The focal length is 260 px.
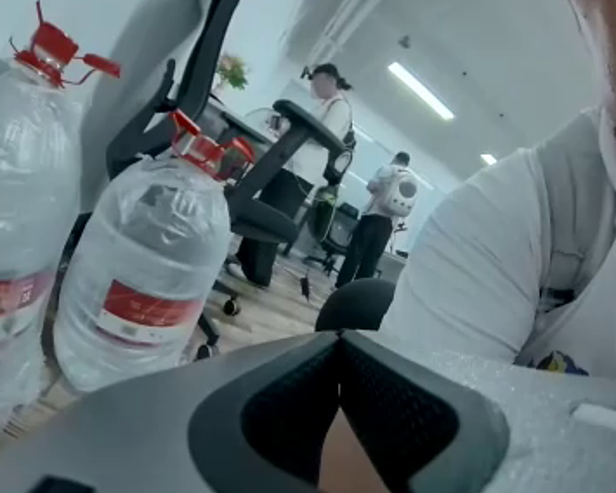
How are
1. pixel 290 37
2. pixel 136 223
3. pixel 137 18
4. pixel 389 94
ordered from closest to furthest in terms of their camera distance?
pixel 136 223 → pixel 137 18 → pixel 290 37 → pixel 389 94

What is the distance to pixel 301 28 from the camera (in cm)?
247.2

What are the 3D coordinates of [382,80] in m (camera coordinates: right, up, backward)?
(1.011, 2.292, -3.061)

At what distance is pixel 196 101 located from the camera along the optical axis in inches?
21.25

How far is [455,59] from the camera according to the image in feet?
7.38

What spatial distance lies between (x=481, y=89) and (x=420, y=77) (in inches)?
32.37

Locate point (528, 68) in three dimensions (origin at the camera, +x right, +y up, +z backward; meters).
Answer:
(2.418, 1.876, -1.841)

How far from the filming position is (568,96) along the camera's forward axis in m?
1.84

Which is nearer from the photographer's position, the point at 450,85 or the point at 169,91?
the point at 169,91

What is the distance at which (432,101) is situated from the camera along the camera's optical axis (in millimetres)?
2963

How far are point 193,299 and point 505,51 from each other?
11.105ft

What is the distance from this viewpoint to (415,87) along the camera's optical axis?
288.9cm

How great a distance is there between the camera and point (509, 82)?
2.15m

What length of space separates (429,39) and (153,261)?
129.82 inches

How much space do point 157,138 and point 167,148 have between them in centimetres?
4.7

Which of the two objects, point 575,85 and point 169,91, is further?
point 575,85

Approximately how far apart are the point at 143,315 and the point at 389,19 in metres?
3.28

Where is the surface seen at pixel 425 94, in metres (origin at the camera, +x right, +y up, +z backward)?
(1.568, 2.009, -2.886)

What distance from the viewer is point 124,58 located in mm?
548

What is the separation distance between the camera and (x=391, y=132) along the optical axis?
3586 mm

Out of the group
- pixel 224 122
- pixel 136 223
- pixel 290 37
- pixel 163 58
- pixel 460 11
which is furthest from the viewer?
pixel 290 37

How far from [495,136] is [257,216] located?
4.16 meters
